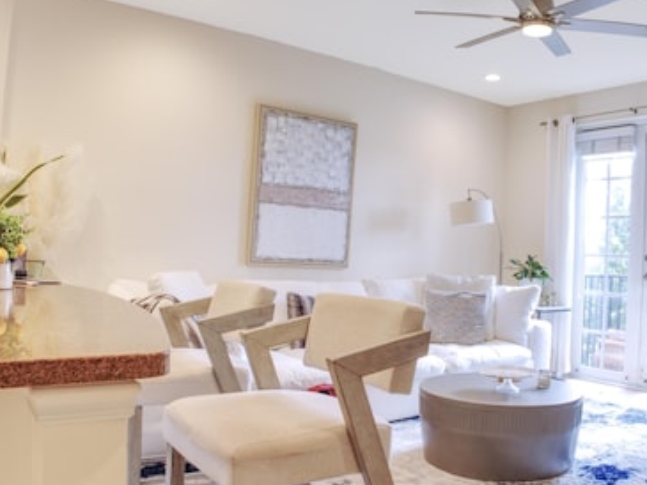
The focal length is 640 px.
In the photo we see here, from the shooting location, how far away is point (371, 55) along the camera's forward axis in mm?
5131

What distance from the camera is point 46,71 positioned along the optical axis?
161 inches

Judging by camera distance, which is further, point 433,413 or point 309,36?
point 309,36

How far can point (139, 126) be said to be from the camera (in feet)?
14.4

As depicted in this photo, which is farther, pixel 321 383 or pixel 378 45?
pixel 378 45

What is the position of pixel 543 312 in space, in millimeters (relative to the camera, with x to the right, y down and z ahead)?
(1935, 616, 5427)

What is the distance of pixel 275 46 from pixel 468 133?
2.20 meters

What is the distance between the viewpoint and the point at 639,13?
3859 millimetres

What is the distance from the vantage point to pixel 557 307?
565cm

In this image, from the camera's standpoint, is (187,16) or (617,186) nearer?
(187,16)

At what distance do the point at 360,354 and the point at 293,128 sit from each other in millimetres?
3549

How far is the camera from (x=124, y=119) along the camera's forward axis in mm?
4337

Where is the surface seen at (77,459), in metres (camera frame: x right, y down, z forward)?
(-0.32, 0.29, 0.88)

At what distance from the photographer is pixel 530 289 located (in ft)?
16.5

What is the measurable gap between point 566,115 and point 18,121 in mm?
4467

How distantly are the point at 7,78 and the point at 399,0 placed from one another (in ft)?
7.69

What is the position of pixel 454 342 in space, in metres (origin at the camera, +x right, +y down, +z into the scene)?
(1.02, 0.77, 4.84)

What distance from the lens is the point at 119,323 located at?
1.20 m

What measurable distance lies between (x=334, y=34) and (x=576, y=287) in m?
3.18

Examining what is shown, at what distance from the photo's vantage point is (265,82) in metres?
4.89

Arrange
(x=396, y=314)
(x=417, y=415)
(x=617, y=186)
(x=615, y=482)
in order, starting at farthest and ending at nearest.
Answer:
(x=617, y=186) → (x=417, y=415) → (x=615, y=482) → (x=396, y=314)

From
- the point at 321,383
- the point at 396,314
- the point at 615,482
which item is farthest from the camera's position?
the point at 321,383

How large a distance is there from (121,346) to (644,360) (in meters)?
5.38
